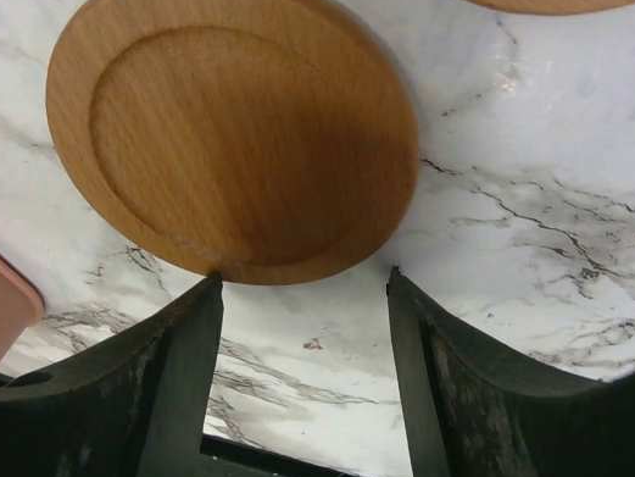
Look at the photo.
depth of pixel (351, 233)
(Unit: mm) 129 millimeters
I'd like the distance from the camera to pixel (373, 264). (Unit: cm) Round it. 15 centimeters
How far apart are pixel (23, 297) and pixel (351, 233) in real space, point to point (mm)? 124 millimeters
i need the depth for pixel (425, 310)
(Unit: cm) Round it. 11 centimeters
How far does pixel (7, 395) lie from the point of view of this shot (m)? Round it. 0.06 meters
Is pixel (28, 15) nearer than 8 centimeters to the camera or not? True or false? false
